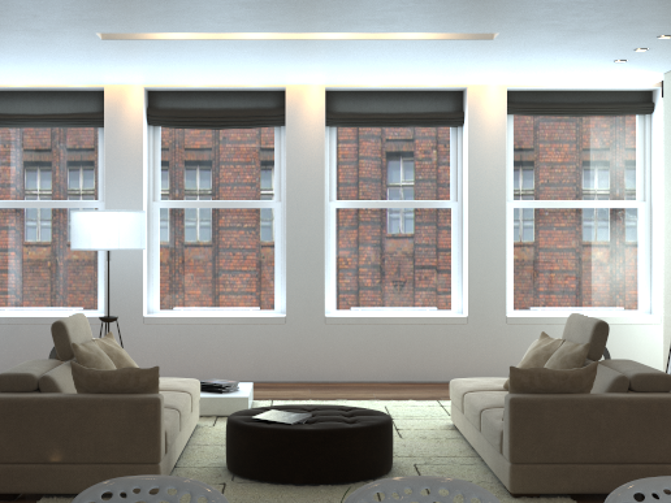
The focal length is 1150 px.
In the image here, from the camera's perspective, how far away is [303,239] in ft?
38.3

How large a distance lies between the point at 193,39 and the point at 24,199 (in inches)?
157

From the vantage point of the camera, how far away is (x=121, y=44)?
9005 millimetres

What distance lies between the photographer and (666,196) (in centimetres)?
1072

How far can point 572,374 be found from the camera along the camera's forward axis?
660cm

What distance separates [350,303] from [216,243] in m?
1.53

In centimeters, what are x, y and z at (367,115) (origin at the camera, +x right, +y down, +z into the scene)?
(33, -141, 1192)

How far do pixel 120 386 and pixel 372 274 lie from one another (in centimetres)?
576

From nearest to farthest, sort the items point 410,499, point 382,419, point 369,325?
point 410,499
point 382,419
point 369,325

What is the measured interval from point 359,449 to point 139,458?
1.31m

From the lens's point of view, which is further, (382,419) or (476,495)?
(382,419)

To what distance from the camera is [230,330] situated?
11.7 meters

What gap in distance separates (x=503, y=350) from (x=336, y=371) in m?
1.71

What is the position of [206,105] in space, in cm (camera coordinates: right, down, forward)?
(-134, -151, 1192)

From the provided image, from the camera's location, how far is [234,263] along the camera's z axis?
12.0 m

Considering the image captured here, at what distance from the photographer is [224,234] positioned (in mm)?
11990

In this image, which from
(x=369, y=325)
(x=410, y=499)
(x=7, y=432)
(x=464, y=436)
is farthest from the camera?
(x=369, y=325)

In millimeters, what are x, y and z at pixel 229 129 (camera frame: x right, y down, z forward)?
(-1110, -1279, 12014)

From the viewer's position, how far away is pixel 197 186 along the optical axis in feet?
39.4

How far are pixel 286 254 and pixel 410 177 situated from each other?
1560 mm

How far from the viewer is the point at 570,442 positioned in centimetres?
652

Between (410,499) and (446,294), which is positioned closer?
(410,499)

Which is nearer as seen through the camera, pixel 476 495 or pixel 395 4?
pixel 476 495
